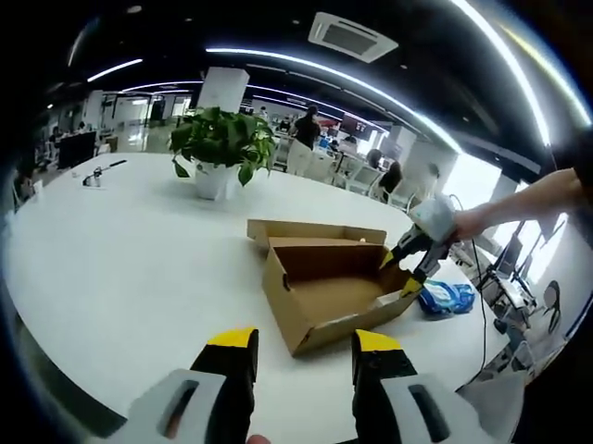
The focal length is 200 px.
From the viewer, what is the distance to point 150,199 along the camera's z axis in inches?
18.08

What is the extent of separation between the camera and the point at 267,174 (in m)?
0.975

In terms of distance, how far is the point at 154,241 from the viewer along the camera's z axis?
0.337 meters

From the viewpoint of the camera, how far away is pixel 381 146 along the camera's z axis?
10.305ft

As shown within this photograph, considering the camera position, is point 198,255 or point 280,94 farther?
point 280,94

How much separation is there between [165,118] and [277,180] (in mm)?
5845

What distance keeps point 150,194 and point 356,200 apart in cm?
99.7

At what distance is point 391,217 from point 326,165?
227.3 centimetres

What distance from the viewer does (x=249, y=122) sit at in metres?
0.431

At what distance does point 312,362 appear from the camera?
252 mm

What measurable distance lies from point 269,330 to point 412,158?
21.270 ft

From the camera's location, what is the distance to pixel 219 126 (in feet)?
1.328

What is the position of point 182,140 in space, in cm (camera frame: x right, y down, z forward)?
(-30.9, -25.3, 37.0)

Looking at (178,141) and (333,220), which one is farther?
(333,220)

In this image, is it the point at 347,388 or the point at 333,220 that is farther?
the point at 333,220

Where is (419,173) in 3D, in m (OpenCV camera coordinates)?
(3.349, -1.981, 4.781)

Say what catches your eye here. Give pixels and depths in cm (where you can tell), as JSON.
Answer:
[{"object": "blue soft pack", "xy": [447, 296], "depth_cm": 43.3}, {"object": "brown shoe box", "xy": [324, 287], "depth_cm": 39.6}, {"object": "potted plant", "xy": [222, 143], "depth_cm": 42.8}, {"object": "white table", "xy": [111, 250]}]

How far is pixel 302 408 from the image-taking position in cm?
18.4
